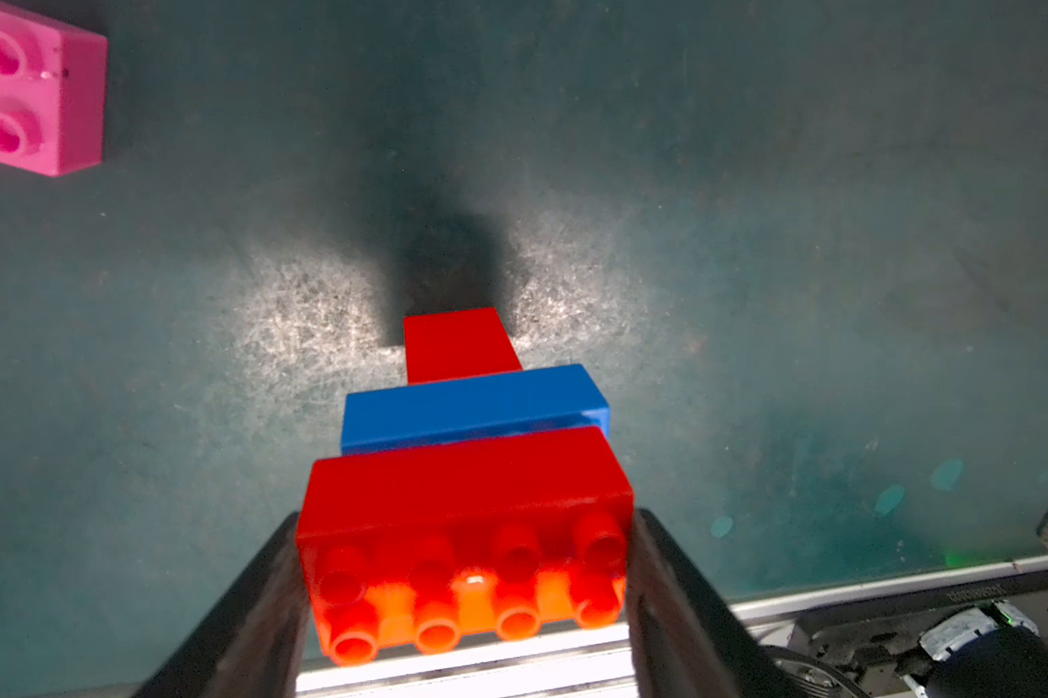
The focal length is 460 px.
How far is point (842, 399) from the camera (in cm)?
18.8
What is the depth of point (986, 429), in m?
0.204
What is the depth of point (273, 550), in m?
0.082
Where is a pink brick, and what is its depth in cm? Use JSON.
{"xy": [0, 72], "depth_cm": 10.3}
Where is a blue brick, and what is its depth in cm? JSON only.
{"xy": [516, 403], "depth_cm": 10.2}
